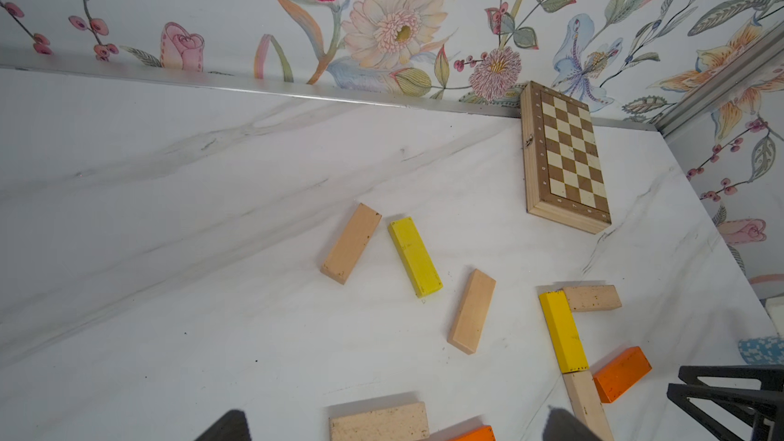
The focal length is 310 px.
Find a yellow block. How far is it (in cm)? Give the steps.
Pixel: (404, 233)
Opposite edges: (399, 220), (431, 293)
Span in the image = sqrt((431 - 399)**2 + (293 - 220)**2) = 80 px
Physical span ~ 8.8 cm
Depth = focal length * physical span / span in the image = 310 * 8.8 / 80 = 34.1 cm
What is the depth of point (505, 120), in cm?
52.0
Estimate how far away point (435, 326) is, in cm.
34.5
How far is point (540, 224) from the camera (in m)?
0.450
